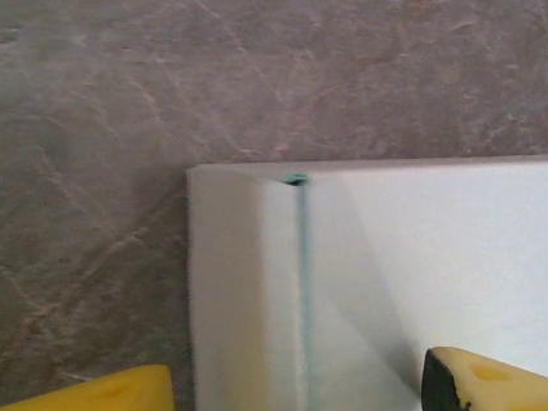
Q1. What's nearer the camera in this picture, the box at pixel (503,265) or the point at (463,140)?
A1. the box at pixel (503,265)

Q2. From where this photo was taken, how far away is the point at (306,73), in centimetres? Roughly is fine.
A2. 13 cm

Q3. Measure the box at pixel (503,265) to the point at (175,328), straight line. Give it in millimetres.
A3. 73 mm

